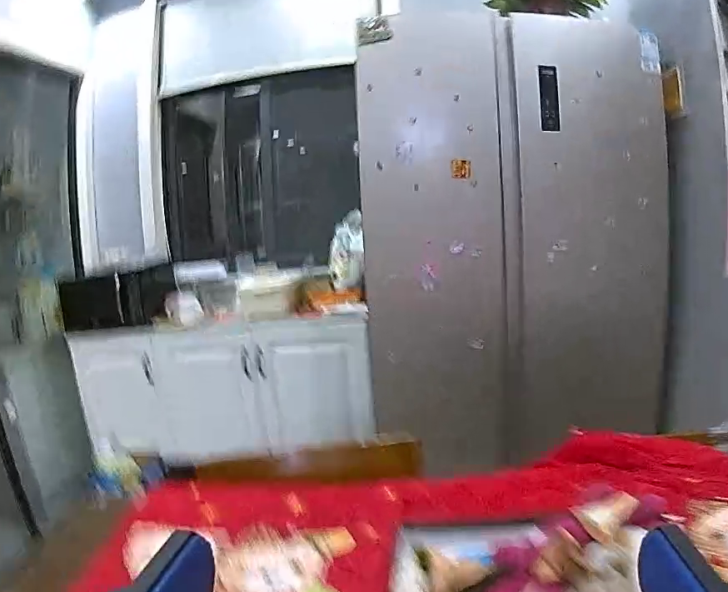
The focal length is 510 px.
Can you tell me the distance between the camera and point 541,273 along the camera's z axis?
136.8 cm

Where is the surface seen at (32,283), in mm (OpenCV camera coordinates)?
(-1461, -120, 1915)

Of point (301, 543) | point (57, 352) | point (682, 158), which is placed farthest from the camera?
point (57, 352)

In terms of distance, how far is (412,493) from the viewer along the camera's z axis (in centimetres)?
65.9

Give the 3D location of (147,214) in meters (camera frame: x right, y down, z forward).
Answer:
(-1.023, -0.409, 2.255)

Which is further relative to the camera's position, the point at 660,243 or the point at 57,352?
the point at 57,352

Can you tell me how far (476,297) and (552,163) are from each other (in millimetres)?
437

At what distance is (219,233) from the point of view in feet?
7.816

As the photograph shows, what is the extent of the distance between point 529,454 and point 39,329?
2106mm

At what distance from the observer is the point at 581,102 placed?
4.209 feet

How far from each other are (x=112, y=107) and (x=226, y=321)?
1.289m

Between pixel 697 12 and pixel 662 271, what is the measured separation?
80.4cm

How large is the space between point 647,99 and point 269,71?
1581mm

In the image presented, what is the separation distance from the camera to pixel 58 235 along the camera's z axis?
2.146m

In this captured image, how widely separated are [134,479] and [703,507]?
200.4 cm

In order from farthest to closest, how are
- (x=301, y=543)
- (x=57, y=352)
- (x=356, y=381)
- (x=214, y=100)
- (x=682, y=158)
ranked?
(x=214, y=100) → (x=57, y=352) → (x=356, y=381) → (x=682, y=158) → (x=301, y=543)

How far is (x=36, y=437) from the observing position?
186.6cm

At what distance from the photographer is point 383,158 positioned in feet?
4.488

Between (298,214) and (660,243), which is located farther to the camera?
(298,214)

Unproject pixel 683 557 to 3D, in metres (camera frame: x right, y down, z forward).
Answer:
(0.062, 0.050, 0.076)

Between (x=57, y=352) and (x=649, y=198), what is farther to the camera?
(x=57, y=352)

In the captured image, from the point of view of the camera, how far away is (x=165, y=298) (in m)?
2.131

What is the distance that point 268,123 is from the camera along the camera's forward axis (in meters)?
2.272
